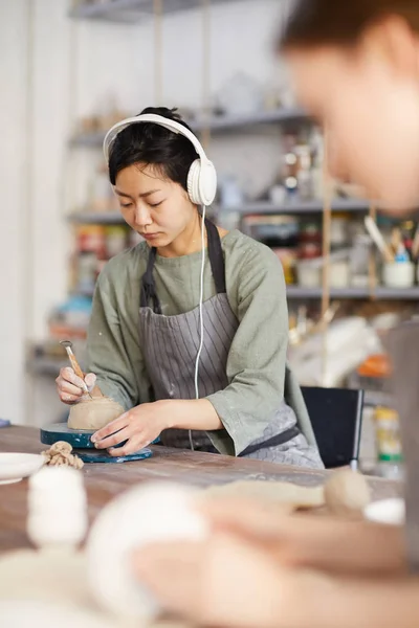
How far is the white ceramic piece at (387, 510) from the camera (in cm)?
135.8
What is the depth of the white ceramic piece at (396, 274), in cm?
400.0
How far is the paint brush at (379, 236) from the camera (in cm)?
404.3
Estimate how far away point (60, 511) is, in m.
1.259
